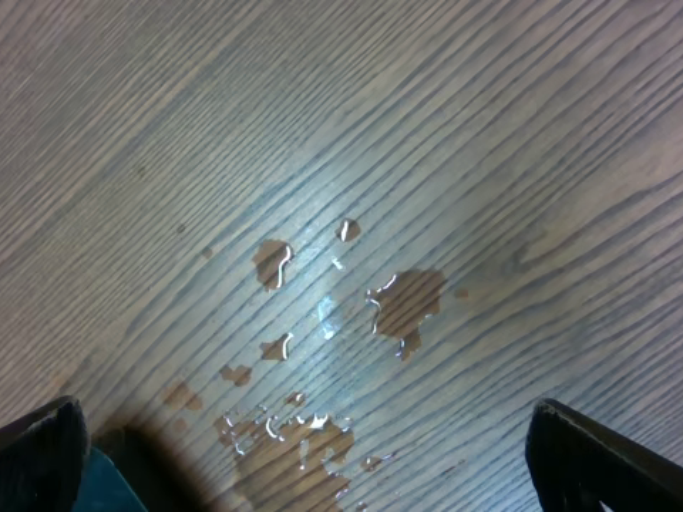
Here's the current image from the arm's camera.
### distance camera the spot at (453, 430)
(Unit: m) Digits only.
0.262

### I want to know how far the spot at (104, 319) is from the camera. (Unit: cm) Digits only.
28.6

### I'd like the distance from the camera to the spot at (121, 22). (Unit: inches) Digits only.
11.0

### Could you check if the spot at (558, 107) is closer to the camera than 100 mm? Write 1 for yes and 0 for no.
0

